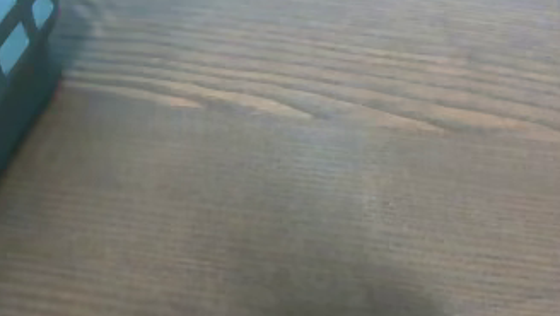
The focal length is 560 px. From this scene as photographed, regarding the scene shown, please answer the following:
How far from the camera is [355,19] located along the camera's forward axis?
37.7cm

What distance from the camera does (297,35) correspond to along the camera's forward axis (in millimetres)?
365

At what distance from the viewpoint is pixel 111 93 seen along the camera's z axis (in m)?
0.327

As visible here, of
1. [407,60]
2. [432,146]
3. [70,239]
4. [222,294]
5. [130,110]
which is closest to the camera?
[222,294]

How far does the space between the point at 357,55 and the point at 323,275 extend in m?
0.162

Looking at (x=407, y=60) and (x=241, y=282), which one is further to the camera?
(x=407, y=60)

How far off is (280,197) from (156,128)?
82 mm

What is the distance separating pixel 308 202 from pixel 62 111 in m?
0.147

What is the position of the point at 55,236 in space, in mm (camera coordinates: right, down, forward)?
(-100, 36, 258)

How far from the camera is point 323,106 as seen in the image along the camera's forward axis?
1.041ft

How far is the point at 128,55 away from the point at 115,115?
0.053 metres

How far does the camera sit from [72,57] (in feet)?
1.146

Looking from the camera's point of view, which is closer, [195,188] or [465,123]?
[195,188]

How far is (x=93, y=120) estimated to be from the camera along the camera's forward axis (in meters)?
0.311

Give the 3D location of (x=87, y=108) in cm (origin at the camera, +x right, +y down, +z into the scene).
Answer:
(-10.4, -2.6, 31.8)

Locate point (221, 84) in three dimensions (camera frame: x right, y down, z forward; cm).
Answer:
(-3.3, -4.2, 33.1)

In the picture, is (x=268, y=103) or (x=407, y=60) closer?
(x=268, y=103)

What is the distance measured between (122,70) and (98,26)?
51 mm

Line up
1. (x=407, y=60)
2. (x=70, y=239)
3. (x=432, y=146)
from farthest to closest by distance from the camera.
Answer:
(x=407, y=60) → (x=432, y=146) → (x=70, y=239)

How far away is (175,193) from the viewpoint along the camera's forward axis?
0.274 m

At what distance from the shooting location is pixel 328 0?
15.45 inches

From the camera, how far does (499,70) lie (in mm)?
339

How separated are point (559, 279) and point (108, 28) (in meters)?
0.302
